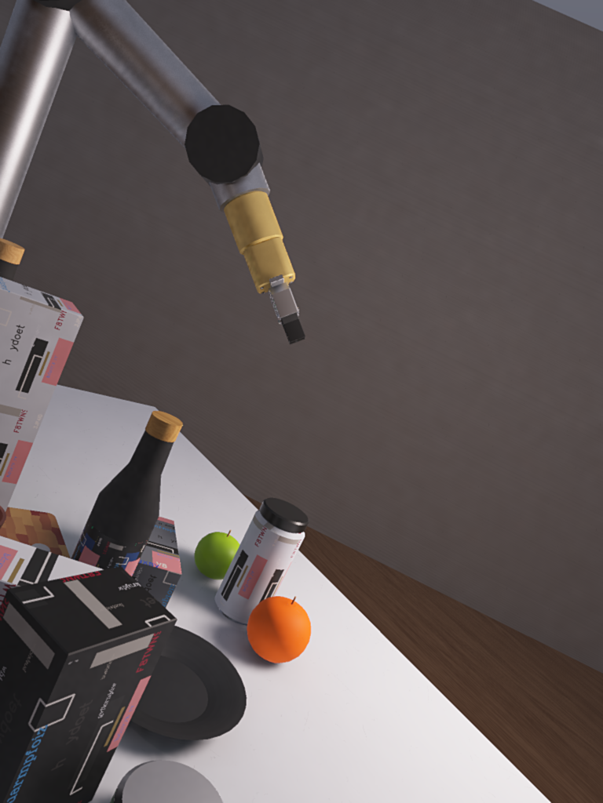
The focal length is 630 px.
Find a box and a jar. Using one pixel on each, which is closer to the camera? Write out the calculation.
Box: at (72, 680), depth ≈ 36.6 cm
Jar: at (261, 558), depth ≈ 73.9 cm
Comparison: 36.6 < 73.9
Closer to the camera: box
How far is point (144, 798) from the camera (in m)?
0.436
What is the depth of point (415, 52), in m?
2.726
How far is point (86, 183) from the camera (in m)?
2.969
